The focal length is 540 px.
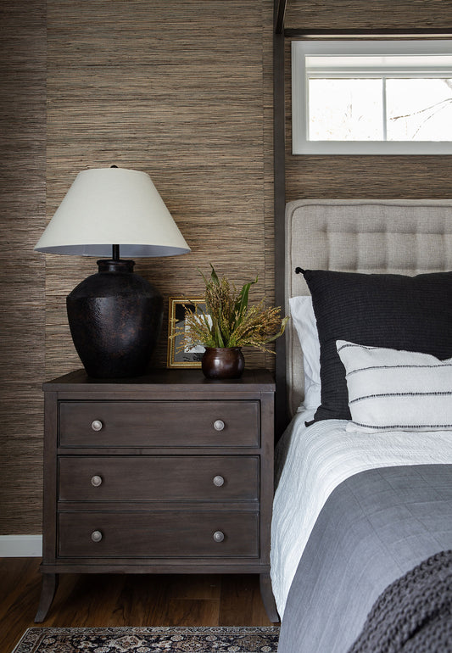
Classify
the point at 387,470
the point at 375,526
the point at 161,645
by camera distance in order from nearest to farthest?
the point at 375,526 → the point at 387,470 → the point at 161,645

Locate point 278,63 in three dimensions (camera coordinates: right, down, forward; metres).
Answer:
(0.21, -1.07, 2.20)

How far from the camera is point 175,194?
230cm

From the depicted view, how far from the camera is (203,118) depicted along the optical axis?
2301mm

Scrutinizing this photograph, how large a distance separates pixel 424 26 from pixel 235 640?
2.49 m

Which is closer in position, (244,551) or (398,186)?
(244,551)

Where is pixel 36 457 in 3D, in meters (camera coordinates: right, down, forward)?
(-0.81, 0.56, 2.30)

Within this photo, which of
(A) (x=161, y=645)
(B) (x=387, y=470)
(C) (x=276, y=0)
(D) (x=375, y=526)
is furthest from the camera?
(C) (x=276, y=0)

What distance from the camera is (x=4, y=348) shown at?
2.31 metres

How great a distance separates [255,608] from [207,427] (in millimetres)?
646

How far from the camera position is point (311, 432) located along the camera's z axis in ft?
5.48

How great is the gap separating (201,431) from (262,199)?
3.47ft

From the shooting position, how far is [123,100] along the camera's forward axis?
7.54 ft

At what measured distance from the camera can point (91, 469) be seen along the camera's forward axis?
5.86ft

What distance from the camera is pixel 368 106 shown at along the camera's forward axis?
241 centimetres

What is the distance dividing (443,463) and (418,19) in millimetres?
1992

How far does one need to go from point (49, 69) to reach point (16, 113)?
232 mm

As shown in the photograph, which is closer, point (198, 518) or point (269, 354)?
point (198, 518)

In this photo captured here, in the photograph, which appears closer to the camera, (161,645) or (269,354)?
(161,645)

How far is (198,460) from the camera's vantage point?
178cm

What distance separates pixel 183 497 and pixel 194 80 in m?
1.70

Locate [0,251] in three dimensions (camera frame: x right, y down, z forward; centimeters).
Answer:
(-97, -32, 231)

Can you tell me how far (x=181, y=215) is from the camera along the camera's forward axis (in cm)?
231
